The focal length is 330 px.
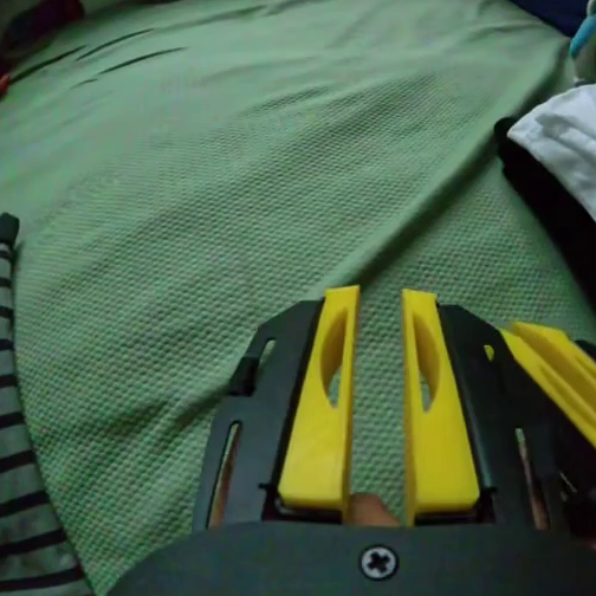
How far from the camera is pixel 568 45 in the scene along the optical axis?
1.992 ft

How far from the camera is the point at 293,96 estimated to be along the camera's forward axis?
469 mm

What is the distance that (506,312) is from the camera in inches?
11.50

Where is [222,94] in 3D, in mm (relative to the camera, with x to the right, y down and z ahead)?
(-138, -325, 489)

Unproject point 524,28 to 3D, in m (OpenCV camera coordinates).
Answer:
(0.635, -0.875, 0.674)

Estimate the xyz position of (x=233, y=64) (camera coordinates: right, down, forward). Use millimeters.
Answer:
(-145, -431, 546)

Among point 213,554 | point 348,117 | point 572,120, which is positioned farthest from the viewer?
point 348,117

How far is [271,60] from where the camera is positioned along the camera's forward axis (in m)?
0.544

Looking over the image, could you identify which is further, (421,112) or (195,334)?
(421,112)

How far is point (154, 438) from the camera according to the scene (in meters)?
0.279

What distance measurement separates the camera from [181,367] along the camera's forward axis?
30.1 cm

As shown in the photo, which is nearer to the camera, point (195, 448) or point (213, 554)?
point (213, 554)

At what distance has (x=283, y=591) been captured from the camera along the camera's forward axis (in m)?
0.043

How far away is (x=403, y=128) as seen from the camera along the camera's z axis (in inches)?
16.90

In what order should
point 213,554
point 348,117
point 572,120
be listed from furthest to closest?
point 348,117
point 572,120
point 213,554

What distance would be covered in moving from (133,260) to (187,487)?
0.233m

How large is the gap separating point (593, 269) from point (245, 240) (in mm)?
377

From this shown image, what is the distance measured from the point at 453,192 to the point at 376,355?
22.1 centimetres

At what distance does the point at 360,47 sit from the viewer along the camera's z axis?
56.2cm

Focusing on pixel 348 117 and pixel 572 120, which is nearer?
pixel 572 120

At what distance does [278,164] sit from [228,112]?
0.152m

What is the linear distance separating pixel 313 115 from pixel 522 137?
281 mm

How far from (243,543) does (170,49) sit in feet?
2.898
